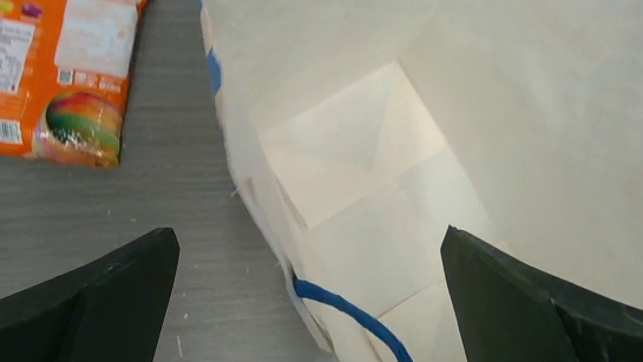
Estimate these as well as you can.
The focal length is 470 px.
- I need the distance from the fingertips to the orange-yellow packet at [46, 77]. Answer in a sentence.
- Measured from the fingertips, the orange-yellow packet at [46, 77] is 32.7 cm away.
